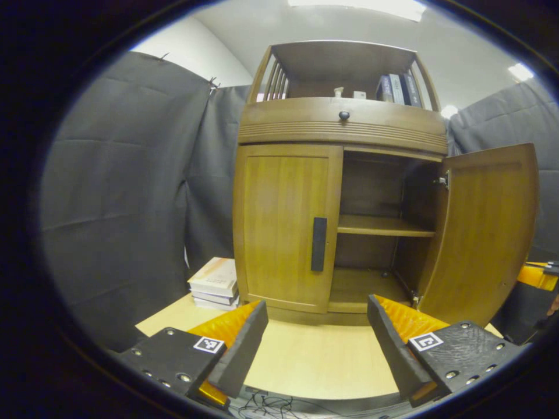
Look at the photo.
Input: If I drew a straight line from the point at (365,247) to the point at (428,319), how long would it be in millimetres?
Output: 760 mm
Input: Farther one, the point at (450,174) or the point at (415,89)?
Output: The point at (415,89)
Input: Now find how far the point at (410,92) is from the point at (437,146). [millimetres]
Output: 317 mm
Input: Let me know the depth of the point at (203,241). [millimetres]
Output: 1085 mm
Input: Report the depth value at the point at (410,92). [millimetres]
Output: 410 mm
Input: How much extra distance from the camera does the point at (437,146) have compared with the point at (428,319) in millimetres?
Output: 249 mm
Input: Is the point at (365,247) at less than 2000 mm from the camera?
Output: Yep
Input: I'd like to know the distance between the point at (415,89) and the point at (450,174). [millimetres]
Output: 428 mm
